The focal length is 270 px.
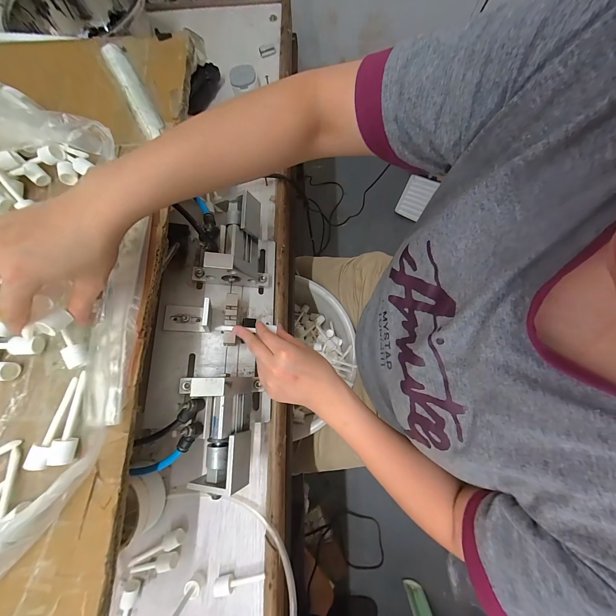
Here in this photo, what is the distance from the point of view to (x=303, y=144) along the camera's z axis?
0.252 metres

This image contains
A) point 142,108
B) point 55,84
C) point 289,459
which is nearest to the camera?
point 142,108

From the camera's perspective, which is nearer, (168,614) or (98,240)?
(98,240)

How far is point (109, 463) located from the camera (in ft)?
0.830

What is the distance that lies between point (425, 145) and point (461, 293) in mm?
120

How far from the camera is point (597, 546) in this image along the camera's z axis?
0.140 metres

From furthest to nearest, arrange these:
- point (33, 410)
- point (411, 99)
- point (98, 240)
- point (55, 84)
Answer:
point (55, 84) > point (33, 410) > point (98, 240) > point (411, 99)

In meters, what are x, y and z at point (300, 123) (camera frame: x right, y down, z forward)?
(-0.006, -0.161, 0.233)

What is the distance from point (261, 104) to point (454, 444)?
0.324 meters

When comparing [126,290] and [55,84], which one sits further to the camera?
[55,84]

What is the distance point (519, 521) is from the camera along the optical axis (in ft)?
0.605

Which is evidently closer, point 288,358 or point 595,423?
point 595,423

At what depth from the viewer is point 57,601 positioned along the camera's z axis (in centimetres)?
23.2

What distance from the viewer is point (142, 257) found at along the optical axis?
291 mm

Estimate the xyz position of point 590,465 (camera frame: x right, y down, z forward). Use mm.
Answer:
(153, 85, 143)

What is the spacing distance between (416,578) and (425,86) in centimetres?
135.4

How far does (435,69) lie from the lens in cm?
17.8

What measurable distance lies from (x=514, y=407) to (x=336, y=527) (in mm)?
1040

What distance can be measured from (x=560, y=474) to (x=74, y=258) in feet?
1.178

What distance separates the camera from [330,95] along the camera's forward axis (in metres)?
0.227

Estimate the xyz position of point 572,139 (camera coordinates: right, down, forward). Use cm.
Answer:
(14.5, -9.2, 14.5)

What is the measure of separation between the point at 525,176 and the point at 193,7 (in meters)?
0.891

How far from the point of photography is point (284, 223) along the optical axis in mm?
468
